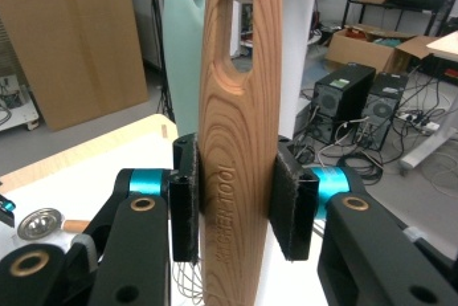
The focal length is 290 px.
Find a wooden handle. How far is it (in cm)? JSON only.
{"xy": [238, 102], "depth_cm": 8.3}
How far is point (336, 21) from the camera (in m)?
2.897
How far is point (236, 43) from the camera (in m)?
2.593
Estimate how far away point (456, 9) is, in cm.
225.0
